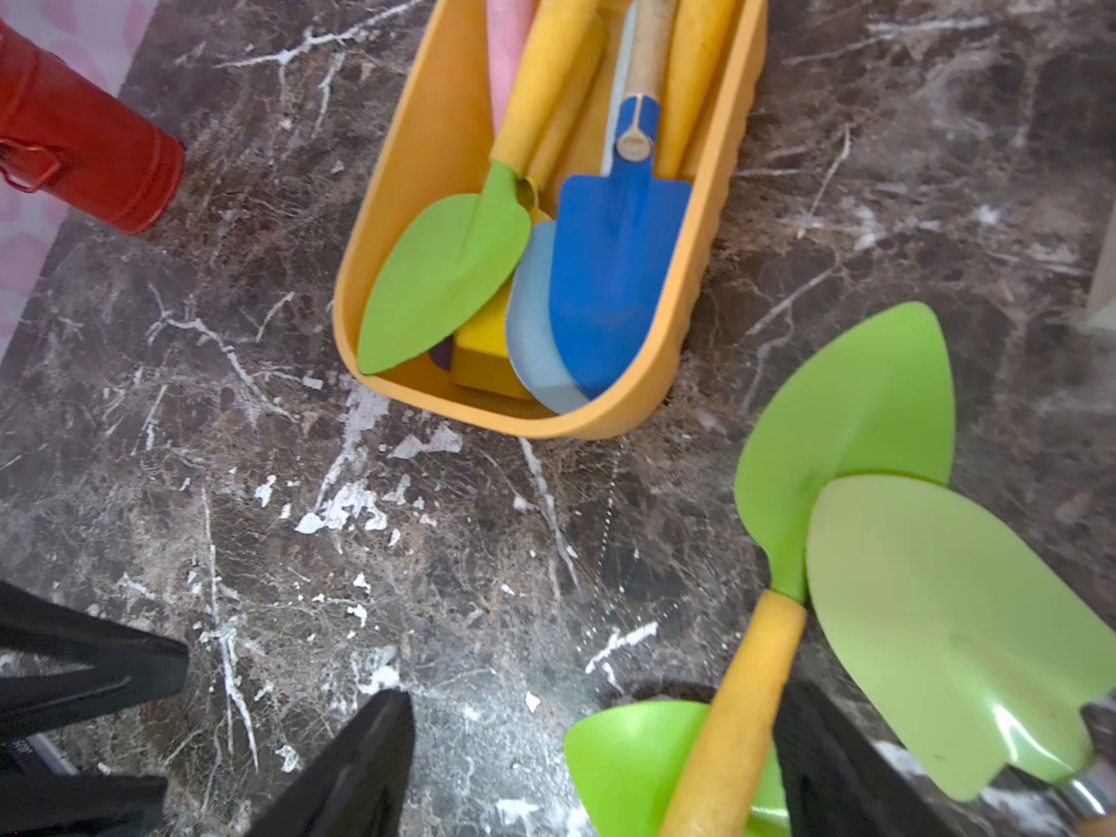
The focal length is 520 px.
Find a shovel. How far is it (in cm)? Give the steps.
Position in the image: (971, 646)
Endpoints: (934, 781), (1099, 619)
Span in the image = √((1099 − 934)² + (781 − 619)²) = 231 px
Physical span ≈ 7.2 cm
Distance from the camera = focal length × physical span ÷ span in the image = 520 × 7.2 ÷ 231 = 16.2 cm
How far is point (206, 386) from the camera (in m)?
0.372
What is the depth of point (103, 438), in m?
0.407
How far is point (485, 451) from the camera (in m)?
0.271
